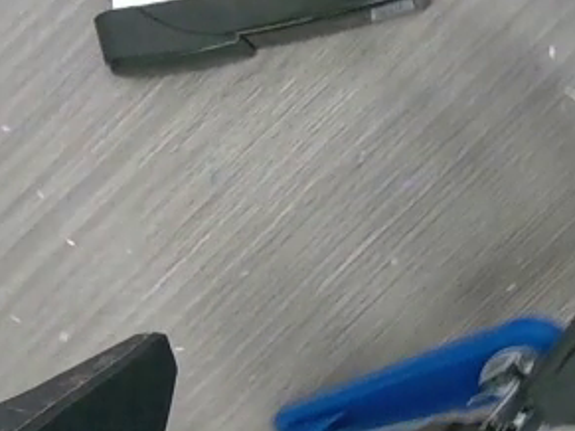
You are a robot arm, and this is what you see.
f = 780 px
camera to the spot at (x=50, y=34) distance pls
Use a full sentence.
Judging by eye, the spot at (x=50, y=34) is 38.5 centimeters from the camera.
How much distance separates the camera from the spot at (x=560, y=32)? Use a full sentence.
The spot at (x=560, y=32) lies at roughly 32.6 centimeters from the camera.
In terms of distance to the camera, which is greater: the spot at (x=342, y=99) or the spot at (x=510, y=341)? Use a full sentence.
Of the pair the spot at (x=342, y=99) and the spot at (x=510, y=341), the one farther out is the spot at (x=342, y=99).
